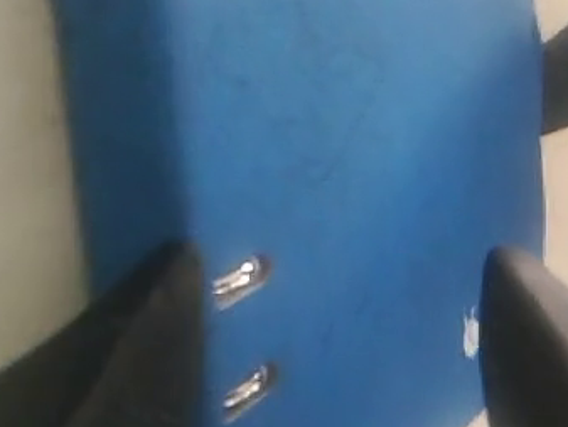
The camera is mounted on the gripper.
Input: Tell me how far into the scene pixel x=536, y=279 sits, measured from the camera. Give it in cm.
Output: 10.8
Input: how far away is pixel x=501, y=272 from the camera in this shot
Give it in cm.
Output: 11.4
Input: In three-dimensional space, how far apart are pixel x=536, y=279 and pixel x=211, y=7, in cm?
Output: 6.2
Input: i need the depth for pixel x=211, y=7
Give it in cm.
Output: 12.6
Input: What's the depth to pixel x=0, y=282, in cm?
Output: 13.0
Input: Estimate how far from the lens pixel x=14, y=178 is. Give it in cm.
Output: 13.0
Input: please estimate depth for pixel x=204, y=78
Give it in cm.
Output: 12.6
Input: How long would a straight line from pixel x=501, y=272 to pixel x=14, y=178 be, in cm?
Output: 7.3
